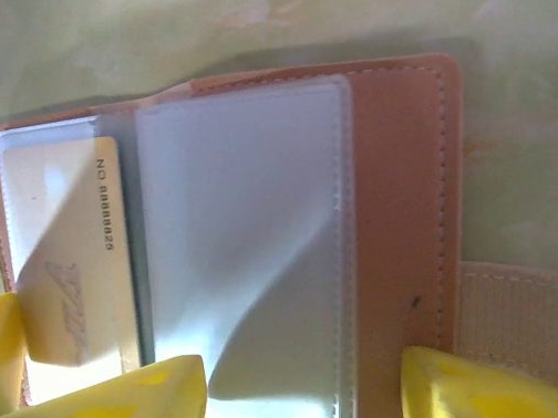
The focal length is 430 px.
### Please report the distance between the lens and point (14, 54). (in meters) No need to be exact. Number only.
0.15

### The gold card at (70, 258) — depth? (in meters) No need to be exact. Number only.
0.13

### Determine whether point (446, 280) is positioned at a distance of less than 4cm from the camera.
nope

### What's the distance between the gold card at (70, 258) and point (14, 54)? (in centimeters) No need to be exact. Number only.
7

